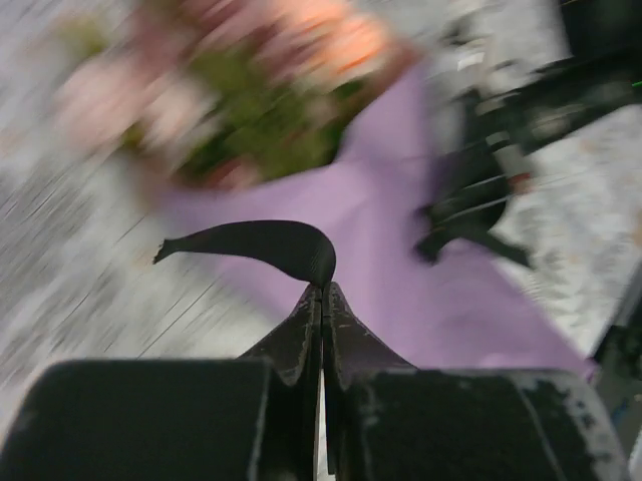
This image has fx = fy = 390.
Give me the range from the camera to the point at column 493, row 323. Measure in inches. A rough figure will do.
I'd say 15 inches.
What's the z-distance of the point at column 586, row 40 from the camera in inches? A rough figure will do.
The camera is 12 inches from the point at column 586, row 40.
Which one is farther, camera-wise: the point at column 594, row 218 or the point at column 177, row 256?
The point at column 594, row 218 is the farther one.
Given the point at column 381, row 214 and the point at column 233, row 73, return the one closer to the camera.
Closer: the point at column 233, row 73
